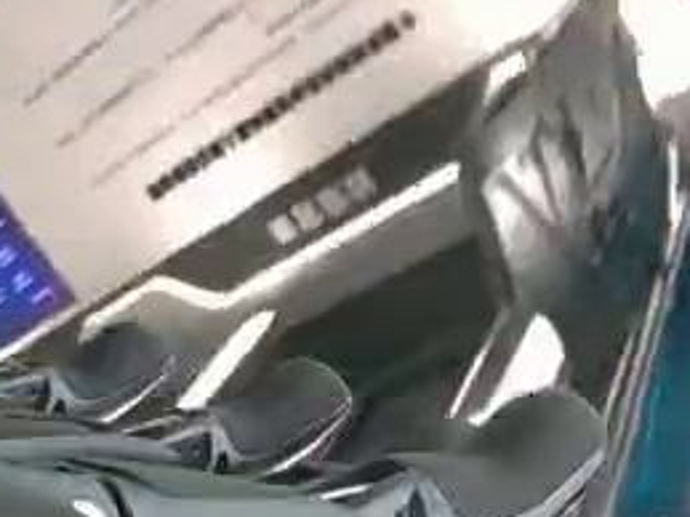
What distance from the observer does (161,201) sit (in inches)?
248.29

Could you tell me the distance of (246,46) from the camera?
5760mm

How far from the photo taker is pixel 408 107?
5.65m

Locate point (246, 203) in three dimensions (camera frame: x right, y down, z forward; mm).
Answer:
(-539, -300, 6164)

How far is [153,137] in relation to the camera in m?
6.15

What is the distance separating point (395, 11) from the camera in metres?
5.47

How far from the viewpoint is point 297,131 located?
5.88 m

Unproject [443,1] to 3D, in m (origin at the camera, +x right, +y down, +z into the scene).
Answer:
(0.454, -1.214, 5.392)

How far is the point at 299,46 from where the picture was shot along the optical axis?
5680 mm

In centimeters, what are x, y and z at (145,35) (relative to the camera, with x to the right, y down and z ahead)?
(-104.9, -116.4, 588.8)

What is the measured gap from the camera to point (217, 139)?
238.07 inches

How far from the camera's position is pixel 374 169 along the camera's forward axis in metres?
5.85
